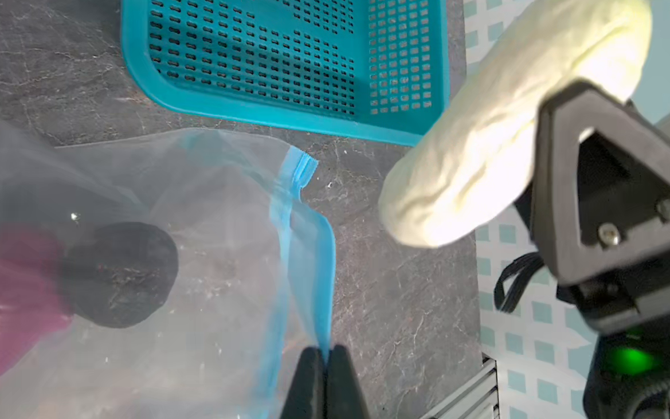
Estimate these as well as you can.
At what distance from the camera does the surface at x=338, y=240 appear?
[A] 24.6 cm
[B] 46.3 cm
B
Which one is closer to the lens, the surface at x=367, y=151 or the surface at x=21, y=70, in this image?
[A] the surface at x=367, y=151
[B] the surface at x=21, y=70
B
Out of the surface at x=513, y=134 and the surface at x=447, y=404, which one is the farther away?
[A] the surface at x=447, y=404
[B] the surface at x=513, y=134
A
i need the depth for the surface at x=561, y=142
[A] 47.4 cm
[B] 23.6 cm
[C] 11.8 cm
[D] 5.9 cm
C
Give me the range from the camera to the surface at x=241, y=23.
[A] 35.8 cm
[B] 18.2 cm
A
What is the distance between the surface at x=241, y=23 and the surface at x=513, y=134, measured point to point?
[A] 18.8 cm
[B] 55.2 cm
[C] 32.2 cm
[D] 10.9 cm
C
